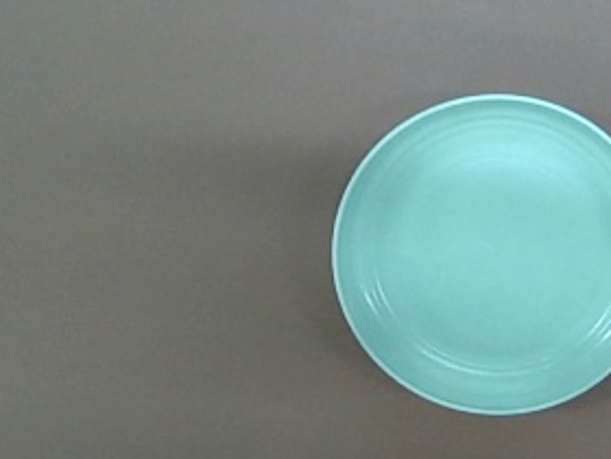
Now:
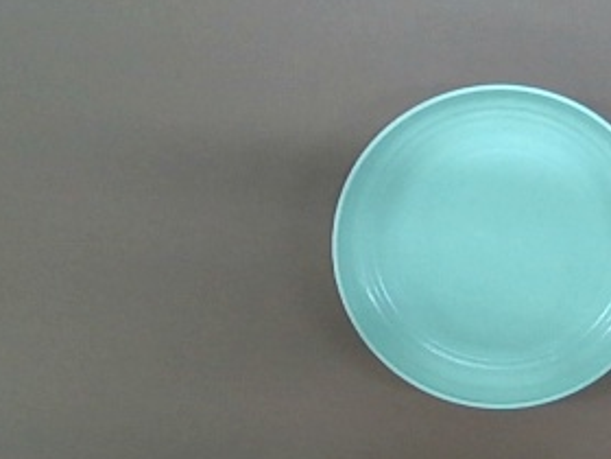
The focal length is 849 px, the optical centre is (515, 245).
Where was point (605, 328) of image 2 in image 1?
[599, 338]
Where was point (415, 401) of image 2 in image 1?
[410, 405]
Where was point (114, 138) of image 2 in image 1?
[119, 137]
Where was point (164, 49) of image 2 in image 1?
[172, 50]
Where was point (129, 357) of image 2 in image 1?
[128, 354]
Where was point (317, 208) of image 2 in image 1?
[318, 212]
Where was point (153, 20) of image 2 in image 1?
[162, 22]
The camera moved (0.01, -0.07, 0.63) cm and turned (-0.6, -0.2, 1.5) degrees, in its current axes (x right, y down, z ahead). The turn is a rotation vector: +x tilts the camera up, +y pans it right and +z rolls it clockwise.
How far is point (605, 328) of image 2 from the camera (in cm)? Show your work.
Match in image 1: (599, 338)
Lens distortion: small
With the camera's turn undone = (599, 338) rotated by (0.6, 0.2, -1.5) degrees = (604, 327)
Parallax in x = 604 − 605 = -1 px, too small to triangulate
Depth ≈ 52.1 cm
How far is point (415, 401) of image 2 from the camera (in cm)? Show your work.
Match in image 1: (410, 405)
Lens distortion: small
With the camera's turn undone = (410, 405) rotated by (0.6, 0.2, -1.5) degrees = (417, 398)
Parallax in y = 398 − 401 = -3 px, too small to triangulate
Depth ≈ 54.8 cm
